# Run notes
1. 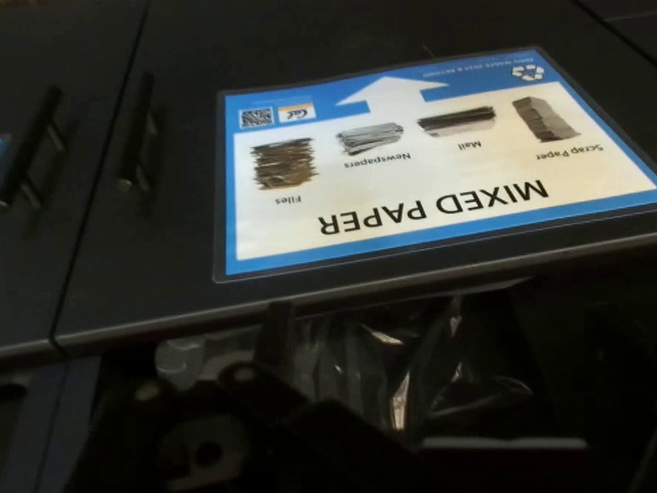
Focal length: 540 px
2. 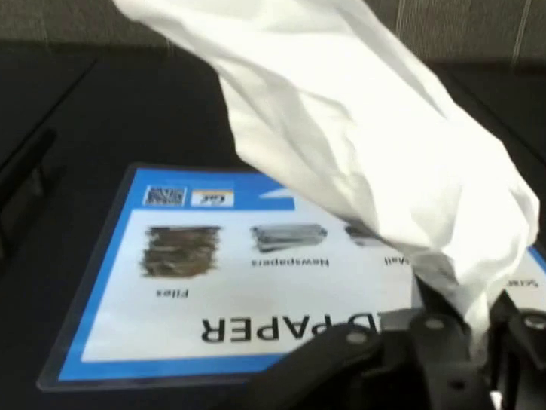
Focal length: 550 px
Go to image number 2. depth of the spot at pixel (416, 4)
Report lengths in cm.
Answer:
~81.0 centimeters
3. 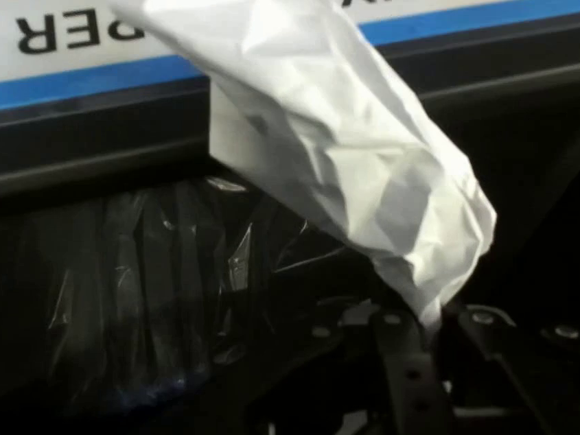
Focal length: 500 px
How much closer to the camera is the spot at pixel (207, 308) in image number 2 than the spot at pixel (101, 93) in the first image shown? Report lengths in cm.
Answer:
20.3 centimeters
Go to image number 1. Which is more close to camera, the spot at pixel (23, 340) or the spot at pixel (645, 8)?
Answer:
the spot at pixel (23, 340)
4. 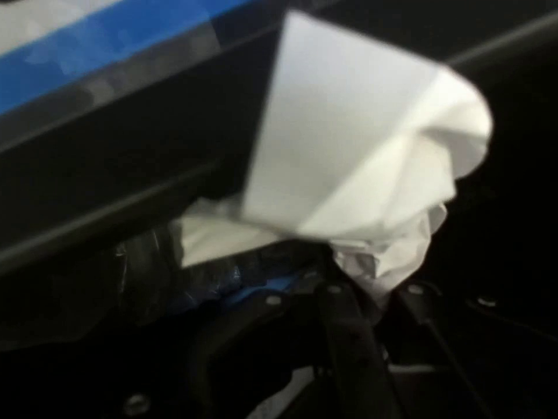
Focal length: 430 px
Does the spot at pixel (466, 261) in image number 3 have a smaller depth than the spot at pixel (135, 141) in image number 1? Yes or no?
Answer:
yes
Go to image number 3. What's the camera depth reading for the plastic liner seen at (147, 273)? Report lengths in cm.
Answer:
~52.4 centimeters
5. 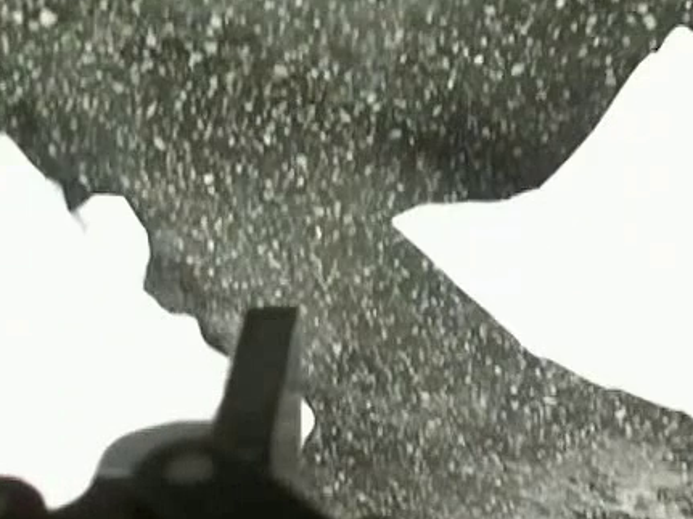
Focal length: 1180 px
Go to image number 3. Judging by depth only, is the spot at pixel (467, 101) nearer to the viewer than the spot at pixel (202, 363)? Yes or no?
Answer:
yes
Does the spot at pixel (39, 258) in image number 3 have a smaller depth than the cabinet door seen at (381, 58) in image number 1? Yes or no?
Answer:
yes
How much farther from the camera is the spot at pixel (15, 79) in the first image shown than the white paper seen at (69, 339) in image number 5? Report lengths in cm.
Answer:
14.3 centimeters
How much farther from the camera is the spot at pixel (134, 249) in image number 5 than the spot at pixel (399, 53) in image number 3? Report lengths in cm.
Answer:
23.0 centimeters
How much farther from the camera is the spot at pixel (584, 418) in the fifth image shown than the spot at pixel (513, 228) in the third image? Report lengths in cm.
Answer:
6.3 centimeters
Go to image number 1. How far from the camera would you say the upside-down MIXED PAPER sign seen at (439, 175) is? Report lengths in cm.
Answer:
~36.8 centimeters
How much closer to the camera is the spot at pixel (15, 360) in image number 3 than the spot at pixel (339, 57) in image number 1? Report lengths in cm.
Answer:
16.3 centimeters
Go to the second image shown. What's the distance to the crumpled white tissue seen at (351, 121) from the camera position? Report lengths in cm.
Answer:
~12.9 centimeters
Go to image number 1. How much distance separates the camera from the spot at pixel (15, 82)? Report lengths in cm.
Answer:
~54.5 centimeters
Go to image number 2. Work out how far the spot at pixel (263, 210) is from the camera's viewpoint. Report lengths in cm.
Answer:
~39.7 centimeters
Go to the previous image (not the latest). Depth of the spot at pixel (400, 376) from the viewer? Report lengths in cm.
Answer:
~8.7 centimeters
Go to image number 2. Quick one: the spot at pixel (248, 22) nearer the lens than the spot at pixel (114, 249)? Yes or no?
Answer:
yes
